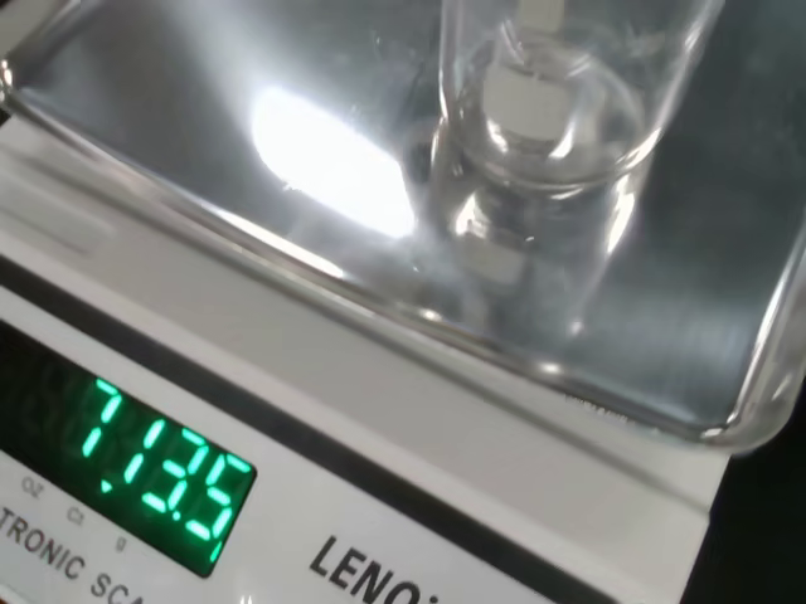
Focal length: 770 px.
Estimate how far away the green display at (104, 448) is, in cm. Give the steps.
Actual size ≈ 2.5 cm
Edges: (75, 497), (135, 399)
Apparent size = √((135 − 75)² + (497 − 399)²) = 115 px
Distance from the camera = focal length × actual size / apparent size = 770 × 2.5 / 115 = 16.7 cm
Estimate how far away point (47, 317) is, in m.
0.172
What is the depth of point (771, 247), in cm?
15.4
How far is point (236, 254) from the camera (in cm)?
17.1
